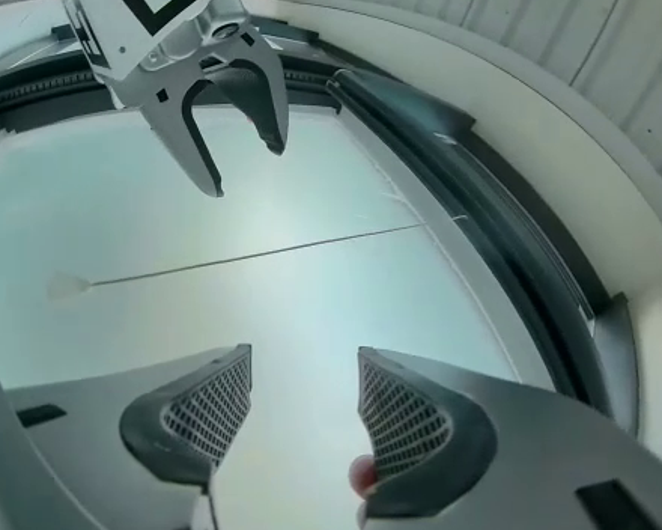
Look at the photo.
<question>Give the depth of the spot at (480, 258) relative to the camera. Give it in cm. A rough figure will do. Write numbers in words.</question>
<answer>twenty-six centimetres</answer>
<question>Please estimate how far the spot at (300, 30) lies from the spot at (364, 332). Give it in cm. A rough figure will do. Write numbers in words.</question>
<answer>two hundred thirty-seven centimetres</answer>
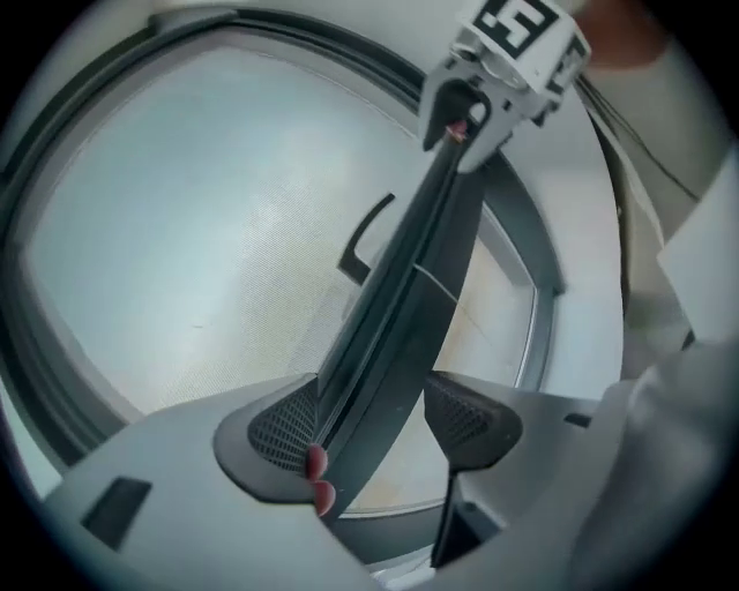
<question>Give the depth of the spot at (335, 358) relative to the camera. Give it in cm. A rough figure will do. Write numbers in words.</question>
<answer>sixteen centimetres</answer>
<question>Please estimate how far the spot at (297, 398) lies from the spot at (335, 358). Give it in cm. A rough figure will do. Write numbers in words.</question>
<answer>eight centimetres</answer>
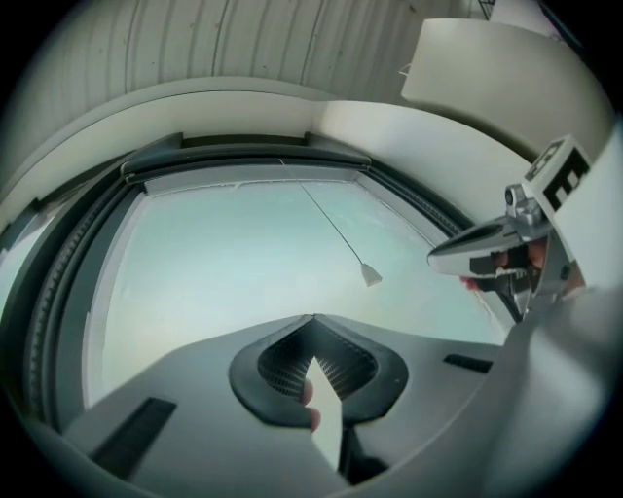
<question>Give the depth of the spot at (290, 229) relative to the camera. Give it in cm. A rough figure will do. Write numbers in words.</question>
<answer>twenty-nine centimetres</answer>
<question>Please estimate how far the spot at (255, 285) lies from the spot at (291, 159). Give it in cm. A rough figure will do. Write numbers in words.</question>
<answer>thirty-seven centimetres</answer>
